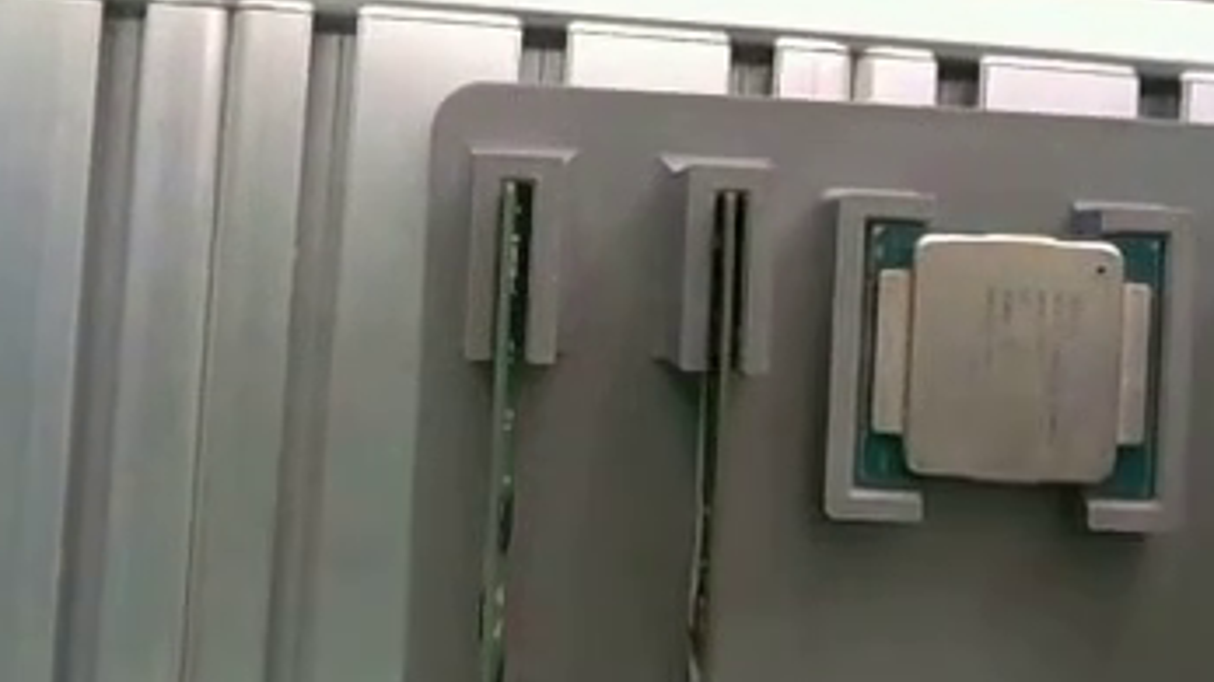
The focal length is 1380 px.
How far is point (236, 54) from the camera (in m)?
0.260
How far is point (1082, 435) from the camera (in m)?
0.242
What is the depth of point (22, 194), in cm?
25.7
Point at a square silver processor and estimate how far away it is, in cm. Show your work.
Location: (1019, 316)
Opposite edges: (1010, 482), (1020, 237)
Span in the image = sqrt((1020 - 1010)^2 + (482 - 237)^2) = 245 px
True span: about 4.3 cm
Distance = focal length * true span / span in the image = 1380 * 4.3 / 245 = 24.2 cm
